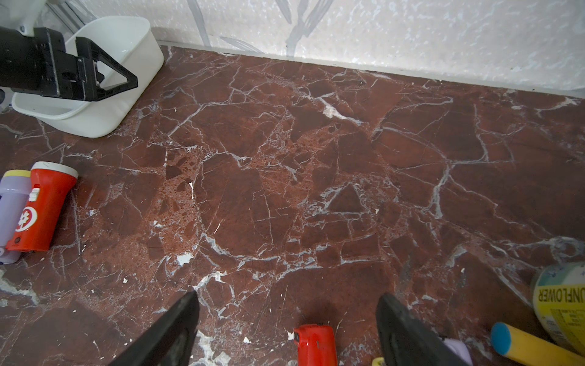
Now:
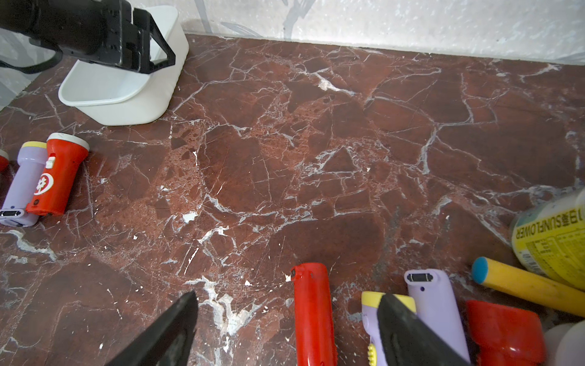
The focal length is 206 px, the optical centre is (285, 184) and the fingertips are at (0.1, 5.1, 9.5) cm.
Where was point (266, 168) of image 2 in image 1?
[267, 205]
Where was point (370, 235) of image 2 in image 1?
[380, 288]
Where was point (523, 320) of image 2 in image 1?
out of view
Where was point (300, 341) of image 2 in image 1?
out of view
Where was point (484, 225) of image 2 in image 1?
[503, 281]
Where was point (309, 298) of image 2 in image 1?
out of view
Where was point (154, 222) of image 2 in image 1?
[145, 263]
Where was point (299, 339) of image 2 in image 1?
out of view
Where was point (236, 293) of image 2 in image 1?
[234, 351]
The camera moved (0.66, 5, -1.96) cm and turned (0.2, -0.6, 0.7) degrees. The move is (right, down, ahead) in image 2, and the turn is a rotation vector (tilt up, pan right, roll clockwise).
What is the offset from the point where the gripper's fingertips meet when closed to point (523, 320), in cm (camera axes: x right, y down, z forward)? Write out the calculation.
In image 1: out of view, so can't triangulate
Depth ≈ 16.3 cm
Right of the camera ≈ 18.9 cm
Down from the camera ≈ 10.1 cm
From the fingertips = (right, down, depth) - fingertips = (18.9, 10.1, 16.3) - (0.1, 5.1, 9.5) = (18.8, 5.0, 6.8) cm
Between the fingers? no
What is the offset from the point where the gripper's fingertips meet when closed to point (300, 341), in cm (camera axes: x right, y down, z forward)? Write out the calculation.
In image 1: out of view, so can't triangulate
Depth ≈ 18.6 cm
Right of the camera ≈ 1.4 cm
Down from the camera ≈ 13.2 cm
From the fingertips = (right, down, depth) - fingertips = (1.4, 13.2, 18.6) - (0.1, 5.1, 9.5) = (1.3, 8.1, 9.1) cm
Between the fingers? no
